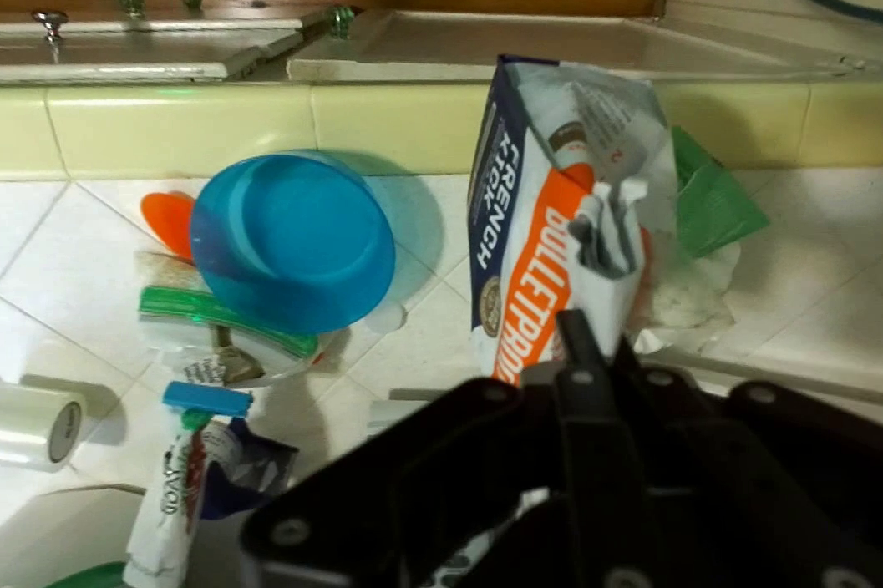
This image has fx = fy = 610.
Q1. Kindly provide the distance between the orange spoon at pixel x=164, y=206 and the packet at pixel x=572, y=194. In mm, please. Leave out the unit.
A1. 317

Q2. Is the width of the blue bowl at pixel x=294, y=250 above 54 mm? (yes/no)
A2. yes

Q3. Give me the range from the camera to the blue bowl at pixel x=294, y=250. In mm, please. Leave out the unit.
A3. 414

